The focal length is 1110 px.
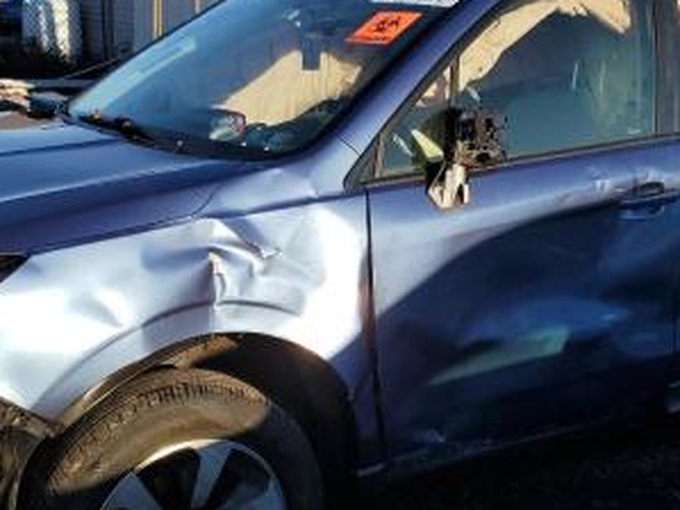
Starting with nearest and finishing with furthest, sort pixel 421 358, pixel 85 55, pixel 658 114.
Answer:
pixel 421 358, pixel 658 114, pixel 85 55

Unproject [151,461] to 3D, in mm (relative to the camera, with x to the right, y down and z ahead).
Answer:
(-456, 498, 2654)

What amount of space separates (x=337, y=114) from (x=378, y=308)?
552mm

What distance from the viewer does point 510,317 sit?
127 inches

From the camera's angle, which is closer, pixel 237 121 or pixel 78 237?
pixel 78 237

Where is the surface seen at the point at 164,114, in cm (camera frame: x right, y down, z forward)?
(-55, -44, 349)

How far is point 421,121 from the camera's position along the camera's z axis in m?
3.14

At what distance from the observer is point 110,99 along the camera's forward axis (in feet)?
12.5

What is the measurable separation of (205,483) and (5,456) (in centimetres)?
49

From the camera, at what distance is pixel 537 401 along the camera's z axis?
3.36 meters

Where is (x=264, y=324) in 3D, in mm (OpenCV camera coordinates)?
(-190, 175, 2781)

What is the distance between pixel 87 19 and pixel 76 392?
18888 mm

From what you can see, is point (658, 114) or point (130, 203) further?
point (658, 114)

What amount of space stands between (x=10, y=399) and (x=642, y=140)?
85.0 inches

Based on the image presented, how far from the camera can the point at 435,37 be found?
3.19m

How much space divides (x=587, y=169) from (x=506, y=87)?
0.36m

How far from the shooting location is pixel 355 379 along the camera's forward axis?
117 inches

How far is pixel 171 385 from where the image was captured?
2693 millimetres

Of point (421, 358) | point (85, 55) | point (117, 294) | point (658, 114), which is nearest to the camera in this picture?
point (117, 294)

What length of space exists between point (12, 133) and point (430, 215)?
4.51 feet

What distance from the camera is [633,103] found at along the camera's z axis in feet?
11.8

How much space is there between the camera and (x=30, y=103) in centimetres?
414

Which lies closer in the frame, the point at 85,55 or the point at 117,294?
the point at 117,294
